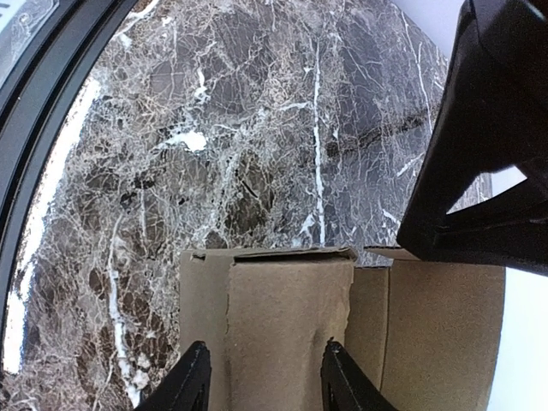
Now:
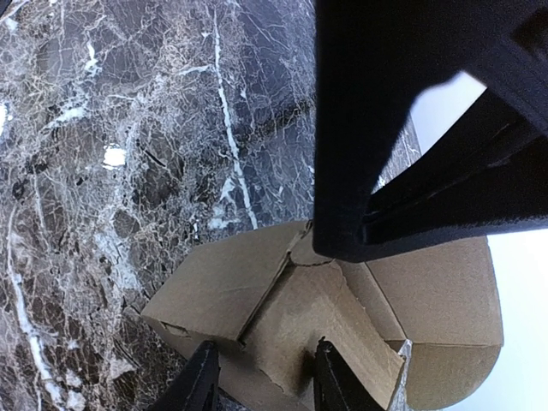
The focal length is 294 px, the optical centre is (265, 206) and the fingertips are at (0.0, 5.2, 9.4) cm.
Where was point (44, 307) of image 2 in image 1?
[133, 301]
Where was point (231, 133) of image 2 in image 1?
[320, 172]
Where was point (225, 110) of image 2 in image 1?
[317, 149]
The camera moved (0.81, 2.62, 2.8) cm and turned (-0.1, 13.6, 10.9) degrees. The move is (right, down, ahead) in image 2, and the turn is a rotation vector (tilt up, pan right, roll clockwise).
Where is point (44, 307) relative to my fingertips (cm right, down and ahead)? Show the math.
Same point in image 1: (133, 301)
Lens distortion: too large to triangulate
Depth ≈ 11.8 cm
Right of the camera ≈ -11.7 cm
Down from the camera ≈ 5.4 cm
Offset = (right, down, depth) - fingertips = (-11.7, 5.4, 11.8) - (0.0, 5.2, 9.4) = (-11.7, 0.2, 2.4) cm
Between the fingers? no
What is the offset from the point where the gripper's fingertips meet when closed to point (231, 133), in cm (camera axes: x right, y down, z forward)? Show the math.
Same point in image 1: (320, 172)
Lens distortion: small
Corrected for the turn = (320, 172) rotated by (0.1, -13.6, -10.9) degrees = (243, 169)
Parallax in y = 169 - 133 = 36 px
Pixels from centre = 169 - 206 = -37 px
Depth = (focal length · move down - pixels from centre · move ahead) / parallax = (294 · 2.62 - (-37) · 2.8) / 36 = (770.28 - (-103.6)) / 36 = 873.88 / 36 = 24.3 cm
Right of the camera = (x - centre x) · depth / focal length = (231 - 265) · 24.3 / 294 = -2.8 cm
Down from the camera = (y - centre y) · depth / focal length = (133 - 206) · 24.3 / 294 = -6.0 cm
Offset = (right, down, depth) - fingertips = (-2.8, -6.0, 24.3) - (0.0, 5.2, 9.4) = (-2.8, -11.2, 14.9) cm
Between the fingers? no
